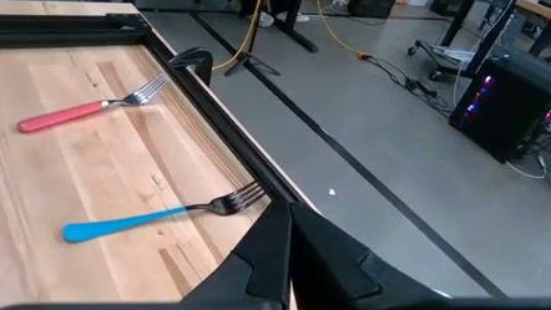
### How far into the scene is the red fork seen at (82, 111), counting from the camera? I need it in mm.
~469mm.

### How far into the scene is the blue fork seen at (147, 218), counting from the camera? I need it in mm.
~377mm.

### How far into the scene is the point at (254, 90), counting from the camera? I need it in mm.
~2577mm.

